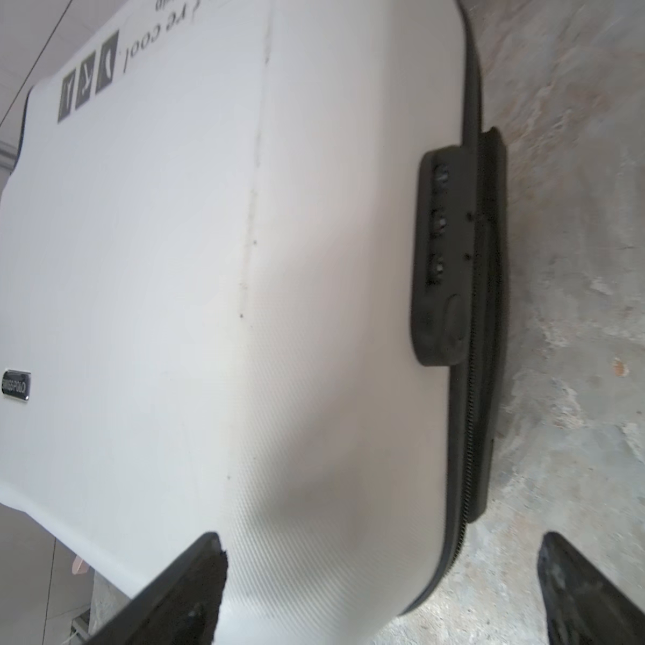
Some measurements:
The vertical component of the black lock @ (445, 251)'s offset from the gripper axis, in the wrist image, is 5.7 centimeters up.
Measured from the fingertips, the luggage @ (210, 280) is 9.9 centimeters away.
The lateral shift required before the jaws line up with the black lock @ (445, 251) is 2.9 centimeters right.
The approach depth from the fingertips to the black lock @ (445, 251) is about 7.2 centimeters.
